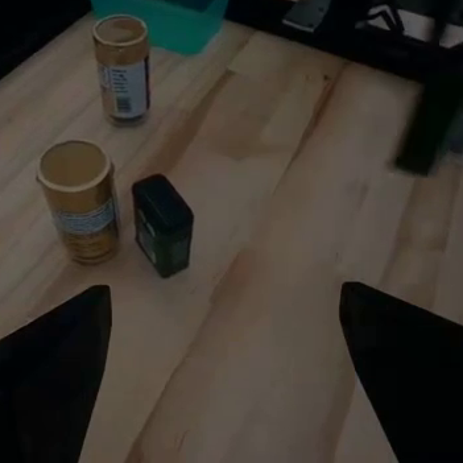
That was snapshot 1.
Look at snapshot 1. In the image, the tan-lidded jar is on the left.
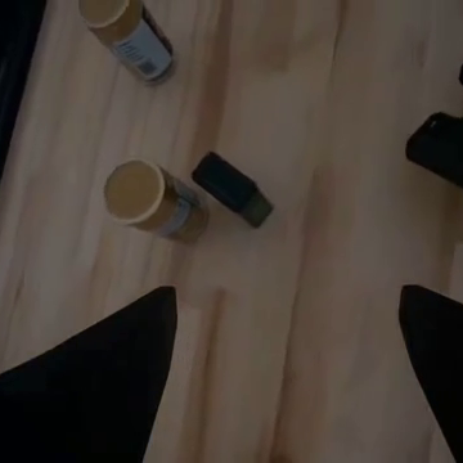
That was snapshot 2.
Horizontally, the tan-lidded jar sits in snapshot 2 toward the left.
